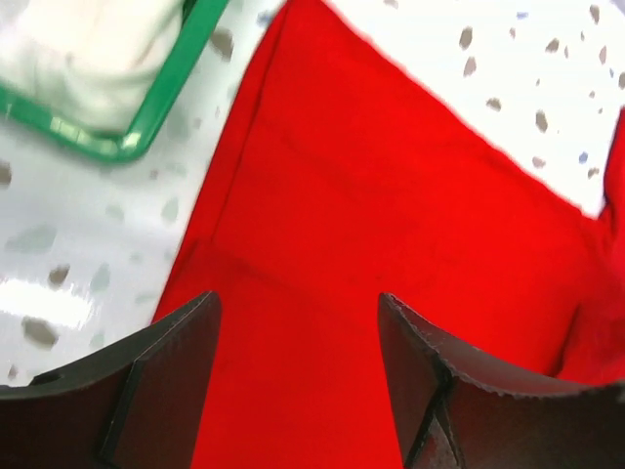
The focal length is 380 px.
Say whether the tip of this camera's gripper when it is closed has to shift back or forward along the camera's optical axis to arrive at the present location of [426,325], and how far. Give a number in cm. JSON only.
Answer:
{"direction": "back", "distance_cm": 4.1}

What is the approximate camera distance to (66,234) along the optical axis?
0.708 feet

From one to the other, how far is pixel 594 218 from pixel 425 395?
1.335 feet

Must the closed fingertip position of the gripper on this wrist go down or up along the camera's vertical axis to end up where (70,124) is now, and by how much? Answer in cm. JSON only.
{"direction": "up", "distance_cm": 7.3}

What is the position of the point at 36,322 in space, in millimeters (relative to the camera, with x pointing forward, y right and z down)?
(214, -160, 48)

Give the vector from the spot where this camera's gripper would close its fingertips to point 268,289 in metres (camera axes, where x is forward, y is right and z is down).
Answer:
(0.115, -0.027, 0.011)

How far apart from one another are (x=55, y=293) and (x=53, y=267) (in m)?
0.015

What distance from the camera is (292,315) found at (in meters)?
0.272

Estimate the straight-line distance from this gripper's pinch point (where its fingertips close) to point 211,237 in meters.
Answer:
0.118

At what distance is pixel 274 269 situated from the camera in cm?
26.3

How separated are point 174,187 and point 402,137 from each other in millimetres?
173

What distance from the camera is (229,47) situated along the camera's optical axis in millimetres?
241

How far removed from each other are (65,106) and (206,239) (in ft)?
0.339

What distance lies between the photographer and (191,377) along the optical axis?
0.373ft

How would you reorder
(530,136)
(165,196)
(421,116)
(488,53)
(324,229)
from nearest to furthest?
1. (165,196)
2. (324,229)
3. (421,116)
4. (488,53)
5. (530,136)

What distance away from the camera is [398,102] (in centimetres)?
29.1

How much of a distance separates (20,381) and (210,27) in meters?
0.218

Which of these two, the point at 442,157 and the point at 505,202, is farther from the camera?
the point at 505,202

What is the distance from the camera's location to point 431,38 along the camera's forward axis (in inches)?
11.79

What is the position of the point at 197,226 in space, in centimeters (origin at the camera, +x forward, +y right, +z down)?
(24.3, -7.7, -0.7)

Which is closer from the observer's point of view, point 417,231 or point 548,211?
point 417,231

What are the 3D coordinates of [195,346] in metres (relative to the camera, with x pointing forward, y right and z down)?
(0.117, -0.038, 0.033)

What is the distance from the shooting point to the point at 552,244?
1.223 feet

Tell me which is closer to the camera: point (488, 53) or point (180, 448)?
point (180, 448)

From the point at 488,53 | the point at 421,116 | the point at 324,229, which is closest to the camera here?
the point at 324,229

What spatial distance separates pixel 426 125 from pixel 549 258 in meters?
0.193

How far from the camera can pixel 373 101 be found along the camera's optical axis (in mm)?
283
